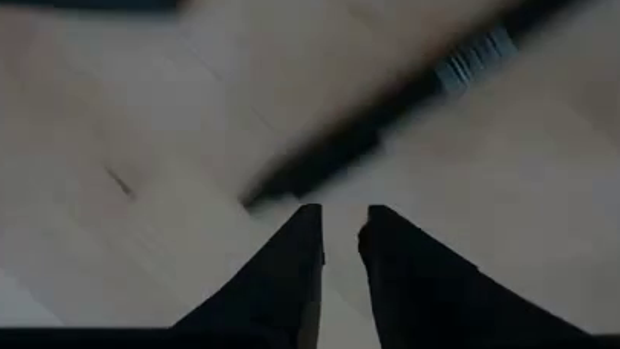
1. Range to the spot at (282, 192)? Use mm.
approximately 147 millimeters
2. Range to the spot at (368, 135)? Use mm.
approximately 135 millimeters
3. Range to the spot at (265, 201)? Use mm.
approximately 149 millimeters
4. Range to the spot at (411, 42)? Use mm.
approximately 121 millimeters
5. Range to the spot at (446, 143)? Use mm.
approximately 130 millimeters
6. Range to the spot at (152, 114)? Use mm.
approximately 142 millimeters
